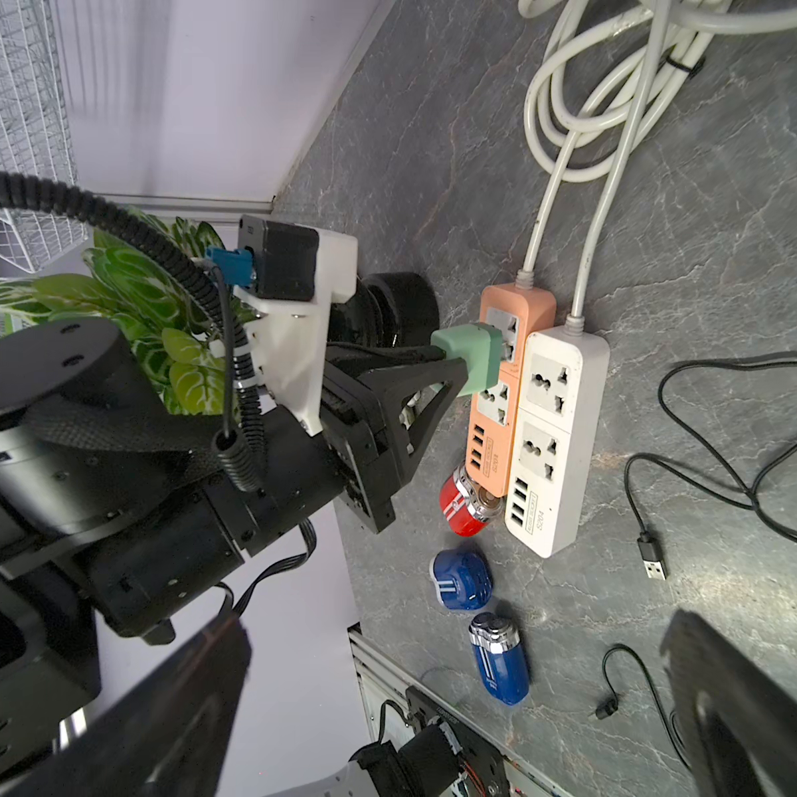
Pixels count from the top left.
1. Q: how far are the fingertips from the red shaver at pixel x=459, y=507? Tell me briefly.
0.321 m.
